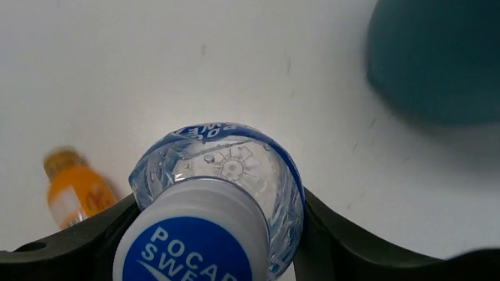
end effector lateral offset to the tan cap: left 203 millimeters
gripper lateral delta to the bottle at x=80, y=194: left 167 millimeters
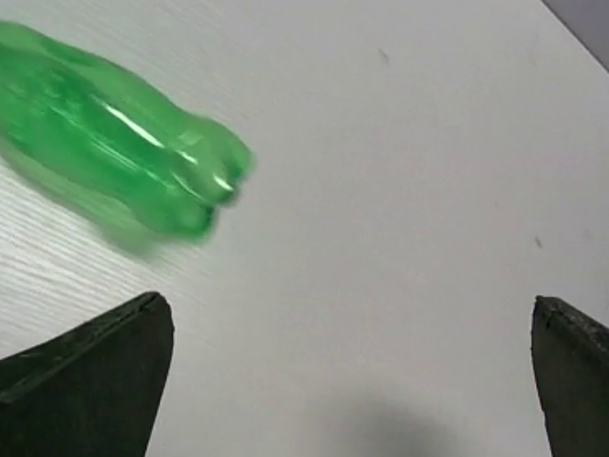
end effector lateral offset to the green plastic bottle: left 127 millimeters
